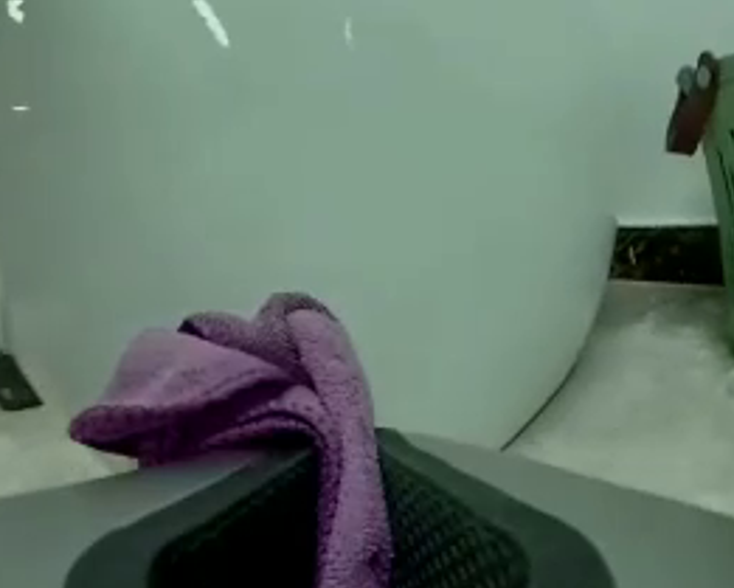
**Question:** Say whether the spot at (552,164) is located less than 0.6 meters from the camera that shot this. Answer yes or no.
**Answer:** yes

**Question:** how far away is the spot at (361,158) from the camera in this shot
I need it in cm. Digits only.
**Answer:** 21.2

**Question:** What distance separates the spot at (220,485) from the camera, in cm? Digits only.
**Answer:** 8.1

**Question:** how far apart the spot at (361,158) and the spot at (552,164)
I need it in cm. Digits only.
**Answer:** 16.4

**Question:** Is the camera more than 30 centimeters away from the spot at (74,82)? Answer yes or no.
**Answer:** no

